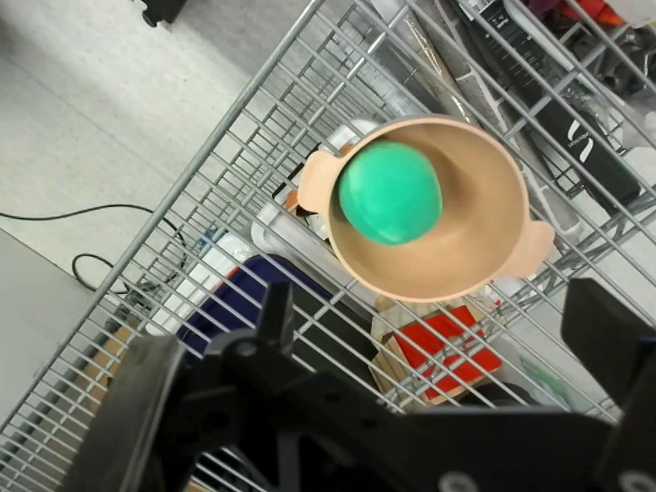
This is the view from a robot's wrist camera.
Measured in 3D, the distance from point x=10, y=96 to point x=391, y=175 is 113.2 cm.
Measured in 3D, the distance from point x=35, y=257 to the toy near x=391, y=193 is 128.4 cm.
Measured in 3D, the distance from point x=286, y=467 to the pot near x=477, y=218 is 21.9 cm.
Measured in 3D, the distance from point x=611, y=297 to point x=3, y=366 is 121.9 cm.
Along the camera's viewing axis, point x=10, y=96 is 109.8 cm out.
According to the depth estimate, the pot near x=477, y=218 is 28.7 cm from the camera.
